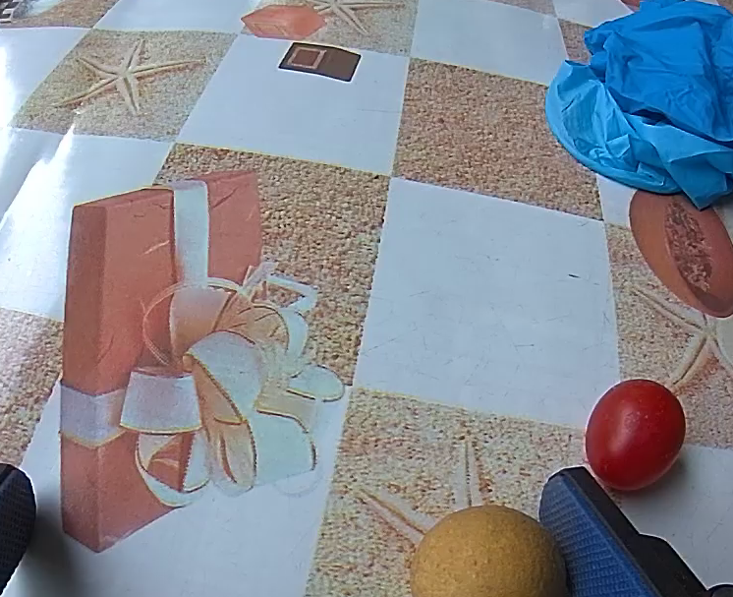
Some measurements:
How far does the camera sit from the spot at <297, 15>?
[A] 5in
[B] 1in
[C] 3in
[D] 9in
[D] 9in
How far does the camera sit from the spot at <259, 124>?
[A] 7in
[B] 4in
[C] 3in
[A] 7in
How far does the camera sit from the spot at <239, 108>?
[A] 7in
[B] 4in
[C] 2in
[A] 7in
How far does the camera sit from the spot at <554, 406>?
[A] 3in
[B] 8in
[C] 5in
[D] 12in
[C] 5in
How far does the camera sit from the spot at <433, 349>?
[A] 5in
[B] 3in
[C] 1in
[A] 5in
